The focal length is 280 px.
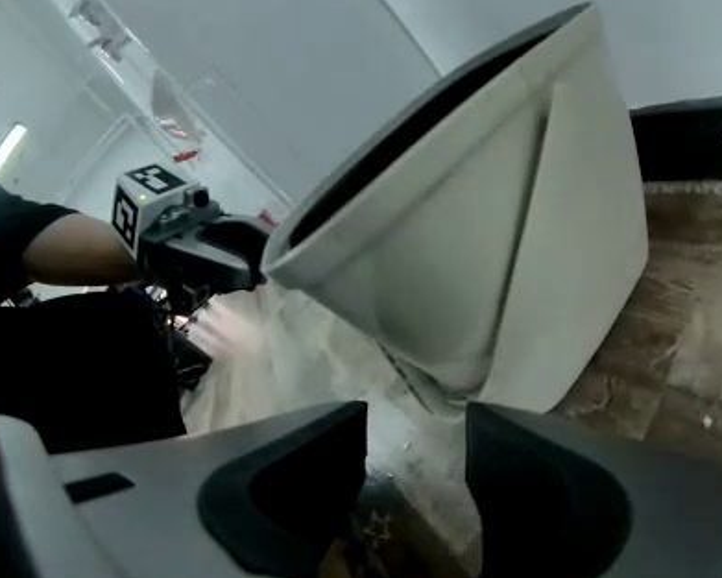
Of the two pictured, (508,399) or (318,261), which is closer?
(318,261)

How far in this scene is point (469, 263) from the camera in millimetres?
101

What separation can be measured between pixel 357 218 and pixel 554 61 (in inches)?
4.09

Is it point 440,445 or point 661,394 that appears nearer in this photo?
point 661,394

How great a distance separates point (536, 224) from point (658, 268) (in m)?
0.203

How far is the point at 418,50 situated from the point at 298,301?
0.726 m

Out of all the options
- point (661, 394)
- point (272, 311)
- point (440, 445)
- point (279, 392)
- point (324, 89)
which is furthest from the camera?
point (272, 311)

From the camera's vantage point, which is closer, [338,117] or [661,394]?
[661,394]

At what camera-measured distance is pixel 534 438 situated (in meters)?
0.057

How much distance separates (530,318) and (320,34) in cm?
38.6

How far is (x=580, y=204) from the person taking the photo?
0.110m

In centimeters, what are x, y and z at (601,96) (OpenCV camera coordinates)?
(11.8, -9.9, 9.0)

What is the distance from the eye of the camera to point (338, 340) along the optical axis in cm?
52.9

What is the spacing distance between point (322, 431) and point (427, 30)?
44.7 cm

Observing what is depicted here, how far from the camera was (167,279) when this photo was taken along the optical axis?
26.9cm

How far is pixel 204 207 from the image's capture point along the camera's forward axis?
0.289 meters

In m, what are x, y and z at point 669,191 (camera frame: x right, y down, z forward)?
(0.337, -0.108, 0.184)

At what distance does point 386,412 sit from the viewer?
33.0 cm

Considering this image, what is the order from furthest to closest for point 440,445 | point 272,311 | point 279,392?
point 272,311 > point 279,392 > point 440,445

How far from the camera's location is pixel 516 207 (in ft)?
0.322

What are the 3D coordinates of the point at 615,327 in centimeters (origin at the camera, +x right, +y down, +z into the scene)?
(21.5, 3.7, 17.8)

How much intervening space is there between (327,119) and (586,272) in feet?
1.028

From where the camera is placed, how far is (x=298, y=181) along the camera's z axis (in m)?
0.313
